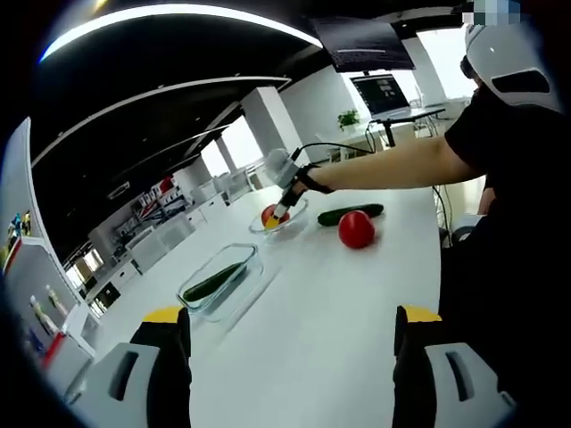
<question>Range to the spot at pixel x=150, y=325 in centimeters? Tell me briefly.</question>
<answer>Measured from the camera, the spot at pixel x=150, y=325 is 6.3cm away.</answer>
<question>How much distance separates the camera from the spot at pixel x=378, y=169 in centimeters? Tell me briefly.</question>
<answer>In camera coordinates, the spot at pixel x=378, y=169 has a depth of 32.8cm.</answer>
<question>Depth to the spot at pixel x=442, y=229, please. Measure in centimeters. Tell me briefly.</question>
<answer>The estimated depth of the spot at pixel x=442, y=229 from the camera is 107.3cm.</answer>
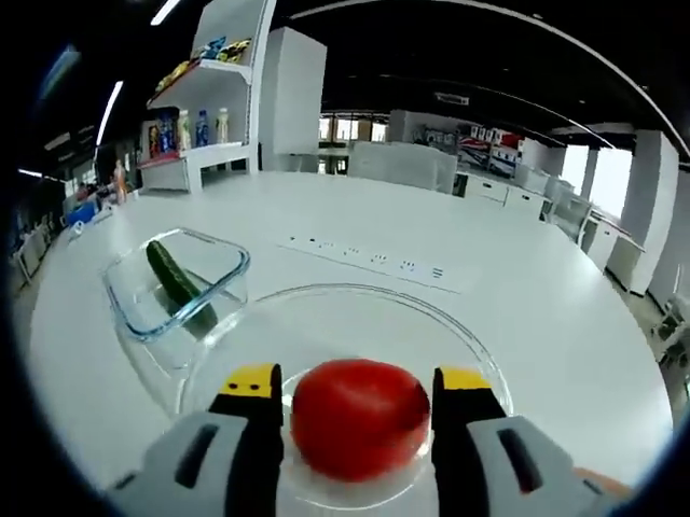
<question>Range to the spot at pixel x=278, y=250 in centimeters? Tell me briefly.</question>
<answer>Measured from the camera, the spot at pixel x=278, y=250 is 32.3cm away.</answer>
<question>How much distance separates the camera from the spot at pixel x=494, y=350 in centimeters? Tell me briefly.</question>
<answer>In camera coordinates, the spot at pixel x=494, y=350 has a depth of 18.1cm.</answer>
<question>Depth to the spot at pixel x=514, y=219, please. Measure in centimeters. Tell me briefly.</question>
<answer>The estimated depth of the spot at pixel x=514, y=219 from the camera is 61.5cm.</answer>
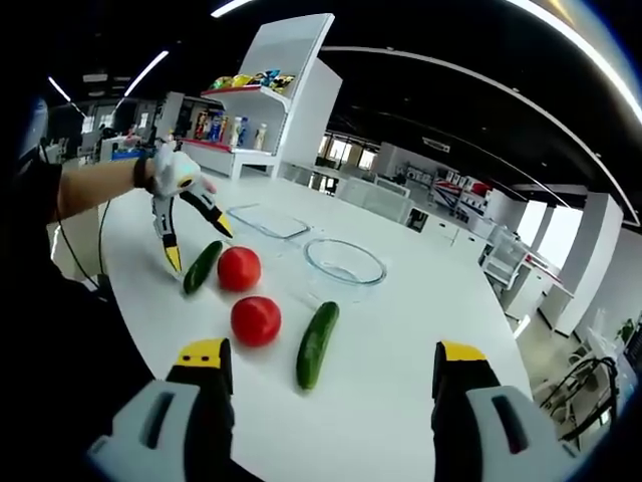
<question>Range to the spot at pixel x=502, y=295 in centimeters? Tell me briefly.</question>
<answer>Measured from the camera, the spot at pixel x=502, y=295 is 223.7cm away.</answer>
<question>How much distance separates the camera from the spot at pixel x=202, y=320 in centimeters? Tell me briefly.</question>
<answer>In camera coordinates, the spot at pixel x=202, y=320 has a depth of 23.7cm.</answer>
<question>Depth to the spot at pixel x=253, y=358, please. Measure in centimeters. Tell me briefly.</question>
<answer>The estimated depth of the spot at pixel x=253, y=358 from the camera is 21.8cm.</answer>
